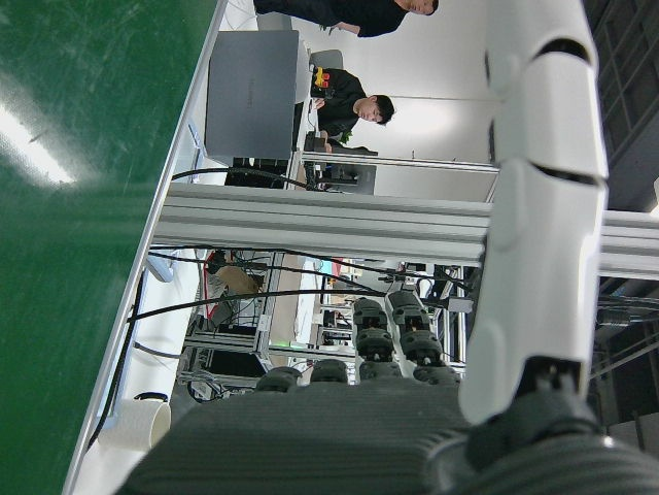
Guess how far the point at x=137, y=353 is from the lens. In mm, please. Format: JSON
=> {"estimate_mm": 924}
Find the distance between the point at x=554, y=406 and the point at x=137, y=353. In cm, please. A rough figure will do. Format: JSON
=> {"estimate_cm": 97}
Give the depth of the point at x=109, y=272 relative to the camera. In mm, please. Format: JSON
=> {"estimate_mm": 281}
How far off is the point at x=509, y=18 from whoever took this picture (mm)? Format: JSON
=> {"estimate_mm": 84}
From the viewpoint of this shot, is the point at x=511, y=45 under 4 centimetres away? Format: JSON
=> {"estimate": false}
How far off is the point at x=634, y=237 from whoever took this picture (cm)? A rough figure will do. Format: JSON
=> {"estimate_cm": 46}
